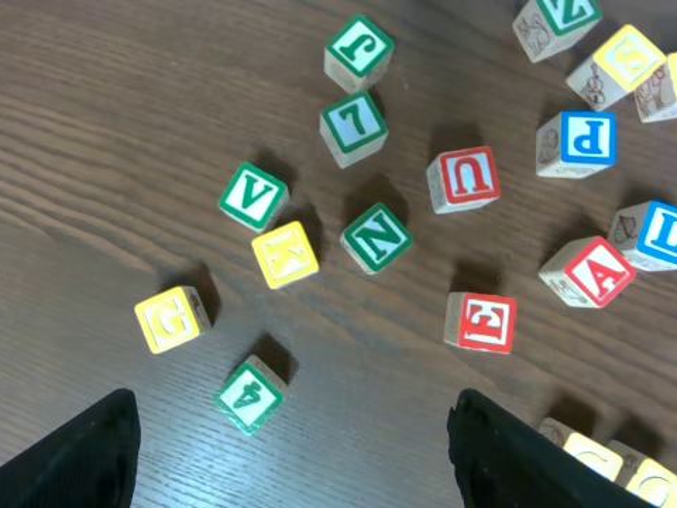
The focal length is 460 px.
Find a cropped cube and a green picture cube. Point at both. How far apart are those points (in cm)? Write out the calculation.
Cropped cube: at (361, 47), depth ≈ 26.5 cm
Green picture cube: at (377, 239), depth ≈ 25.5 cm
Offset across the image ≈ 11.2 cm
Depth offset = 26.5 − 25.5 = 1.0 cm
Straight-line distance = √(offset across the image² + depth offset²) = √(11.2² + 1.0²) = 11.2 cm
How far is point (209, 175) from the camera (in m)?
0.295
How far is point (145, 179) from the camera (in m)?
0.297
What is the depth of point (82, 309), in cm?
29.2
